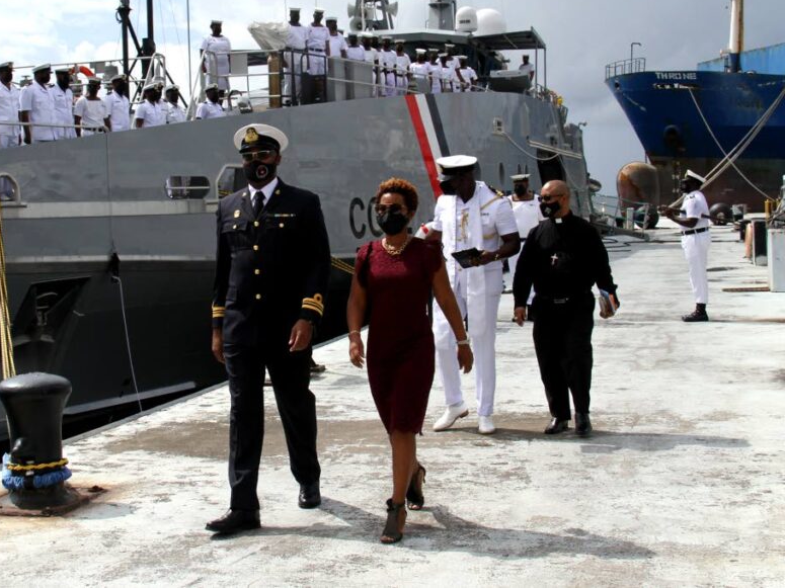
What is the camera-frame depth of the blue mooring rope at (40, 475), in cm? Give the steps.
Edge pixels: (1, 471), (71, 474)
True span parallel to the image plane ≈ 32.8 cm
Apparent span = √((71 - 1)² + (474 - 471)²) = 70 px
Focal length ≈ 1140 px
Depth = focal length × true span / apparent span = 1140 × 32.8 / 70 = 534.2 cm
